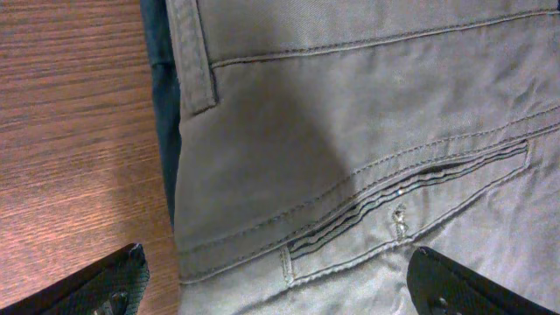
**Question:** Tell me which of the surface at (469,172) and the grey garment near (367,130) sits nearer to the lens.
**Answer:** grey garment near (367,130)

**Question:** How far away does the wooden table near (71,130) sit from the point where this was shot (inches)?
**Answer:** 5

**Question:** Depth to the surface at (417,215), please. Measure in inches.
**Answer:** 5

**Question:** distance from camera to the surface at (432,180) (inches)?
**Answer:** 5

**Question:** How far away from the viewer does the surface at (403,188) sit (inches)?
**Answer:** 5

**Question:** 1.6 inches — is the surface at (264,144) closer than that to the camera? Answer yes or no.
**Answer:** No

